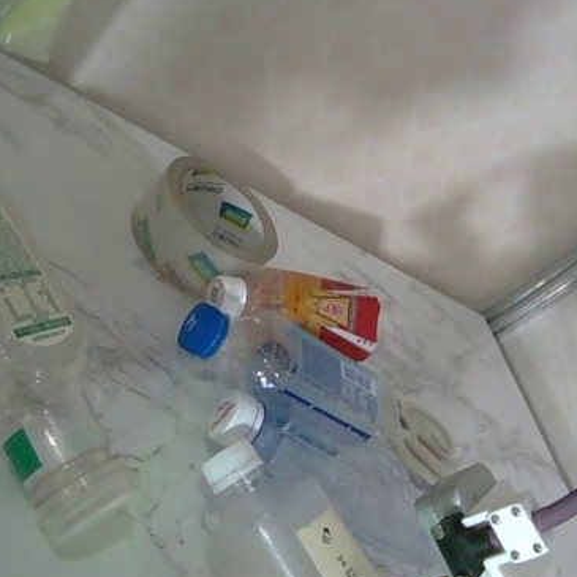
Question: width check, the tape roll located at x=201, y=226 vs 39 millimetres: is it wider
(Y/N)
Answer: Y

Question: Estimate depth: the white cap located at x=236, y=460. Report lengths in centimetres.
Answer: Looks like 32.7 centimetres.

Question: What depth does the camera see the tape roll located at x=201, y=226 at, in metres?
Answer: 0.424 metres, roughly.

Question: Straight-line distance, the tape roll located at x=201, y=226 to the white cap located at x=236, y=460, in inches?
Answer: They're about 6.5 inches apart.

